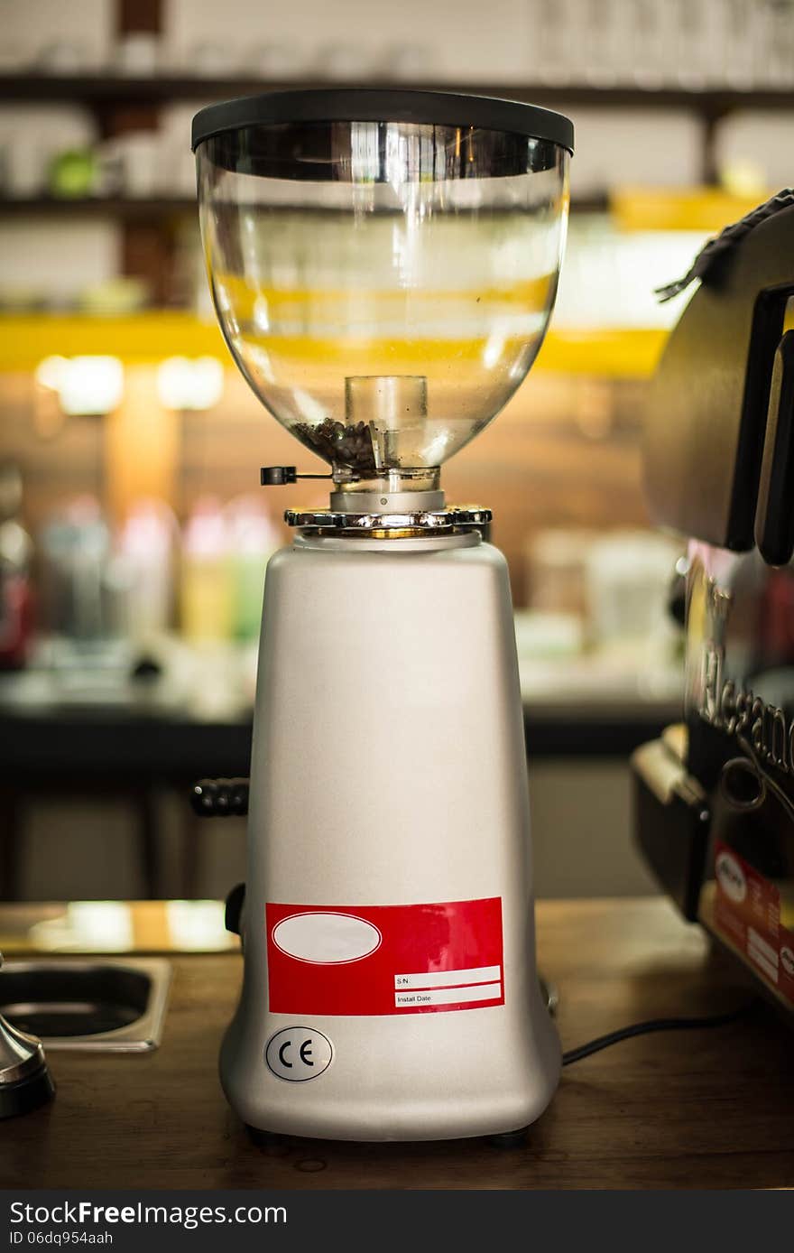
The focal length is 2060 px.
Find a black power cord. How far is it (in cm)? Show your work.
Position in the image: (655, 1027)
Edges: (562, 1055), (755, 1005)
Apparent span = √((755 - 562)² + (1055 - 1005)²) = 199 px
Physical span ≈ 11.7 cm
Distance = focal length × physical span / apparent span = 2060 × 11.7 / 199 = 121.1 cm
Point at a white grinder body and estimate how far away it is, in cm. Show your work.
Position in the image: (391, 853)
Edges: (386, 542), (391, 1139)
Apparent span = √((391 - 386)² + (1139 - 542)²) = 597 px
Physical span ≈ 30.3 cm
Distance = focal length × physical span / apparent span = 2060 × 30.3 / 597 = 104.6 cm
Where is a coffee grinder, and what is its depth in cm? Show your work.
Position in the image: (388, 607)
Edges: (381, 97), (388, 1134)
Apparent span = √((388 - 381)² + (1134 - 97)²) = 1037 px
Physical span ≈ 53.2 cm
Distance = focal length × physical span / apparent span = 2060 × 53.2 / 1037 = 105.7 cm
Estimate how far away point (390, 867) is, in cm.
104.1
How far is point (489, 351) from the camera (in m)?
1.118
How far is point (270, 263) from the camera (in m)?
1.124
